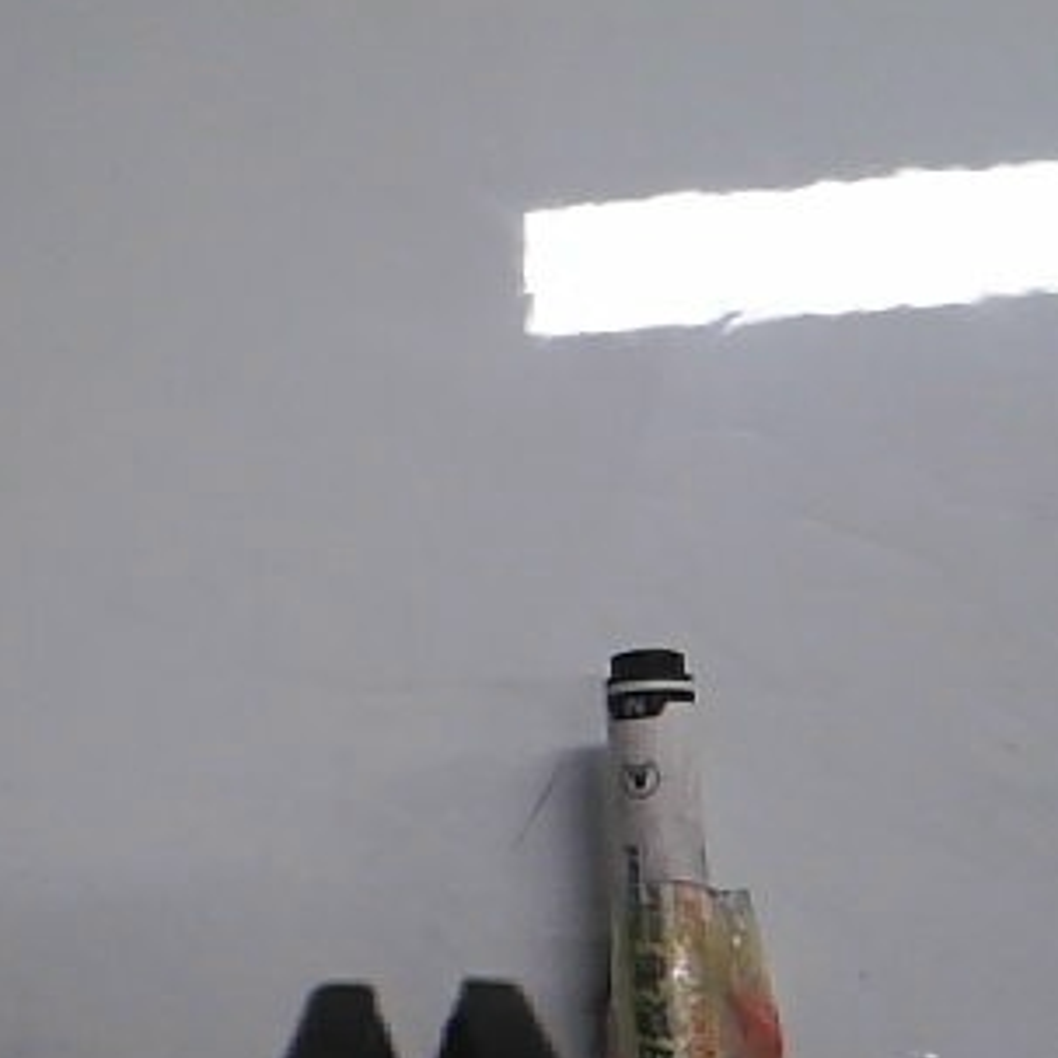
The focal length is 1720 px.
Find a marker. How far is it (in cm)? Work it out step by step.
Position in the image: (665, 1003)
Endpoints: (611, 973), (705, 967)
Apparent size = sqrt((705 - 611)^2 + (973 - 967)^2) = 94 px
True size ≈ 1.6 cm
Depth = focal length * true size / apparent size = 1720 * 1.6 / 94 = 29.3 cm
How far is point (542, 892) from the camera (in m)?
0.311
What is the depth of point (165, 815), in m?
0.315
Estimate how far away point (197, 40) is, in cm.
35.6
